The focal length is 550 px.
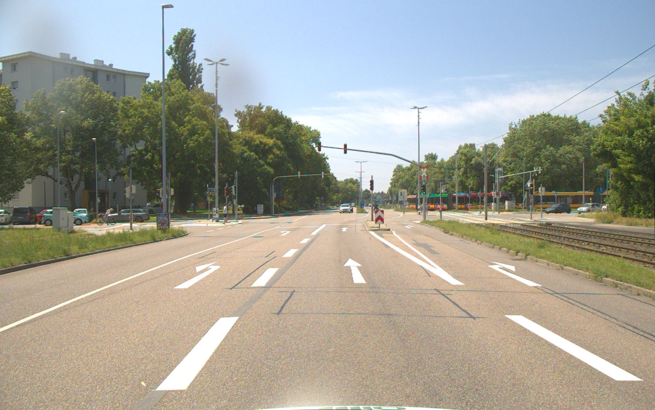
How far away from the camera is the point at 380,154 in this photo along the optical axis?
4858 cm

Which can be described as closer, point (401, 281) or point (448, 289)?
point (448, 289)

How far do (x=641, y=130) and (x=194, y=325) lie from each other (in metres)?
41.9

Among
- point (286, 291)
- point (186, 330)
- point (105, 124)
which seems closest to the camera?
point (186, 330)

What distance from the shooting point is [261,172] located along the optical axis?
7748cm

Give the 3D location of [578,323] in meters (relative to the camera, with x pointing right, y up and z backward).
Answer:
(3.28, -1.54, -7.34)

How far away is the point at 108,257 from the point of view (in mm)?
18112

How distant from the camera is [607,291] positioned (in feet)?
33.6

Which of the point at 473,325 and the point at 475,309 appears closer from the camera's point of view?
the point at 473,325

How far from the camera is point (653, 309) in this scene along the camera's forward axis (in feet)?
27.8

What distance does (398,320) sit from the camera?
7.51m

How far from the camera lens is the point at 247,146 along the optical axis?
261 ft

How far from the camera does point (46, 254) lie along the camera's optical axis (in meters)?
17.0

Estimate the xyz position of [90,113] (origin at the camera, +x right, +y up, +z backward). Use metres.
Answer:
(-30.65, 10.60, -69.55)

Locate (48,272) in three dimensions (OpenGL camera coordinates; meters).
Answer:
(-7.40, -1.76, -14.35)

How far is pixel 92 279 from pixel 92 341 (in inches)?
258

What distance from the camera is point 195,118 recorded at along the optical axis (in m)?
72.3

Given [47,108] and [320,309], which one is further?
[47,108]

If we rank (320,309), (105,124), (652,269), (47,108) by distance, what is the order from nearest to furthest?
(320,309)
(652,269)
(47,108)
(105,124)

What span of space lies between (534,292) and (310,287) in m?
4.12

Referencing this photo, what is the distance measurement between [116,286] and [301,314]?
526 cm

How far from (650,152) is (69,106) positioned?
66637 mm

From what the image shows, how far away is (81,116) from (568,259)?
67.8m
